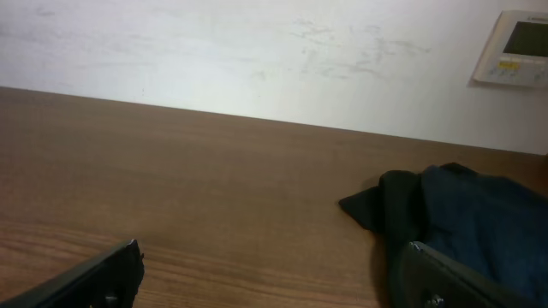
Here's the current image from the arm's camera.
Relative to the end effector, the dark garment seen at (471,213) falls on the right.
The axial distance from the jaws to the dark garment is 7.0 inches.
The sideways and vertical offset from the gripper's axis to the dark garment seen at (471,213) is 8.7 inches to the right and 4.6 inches down.
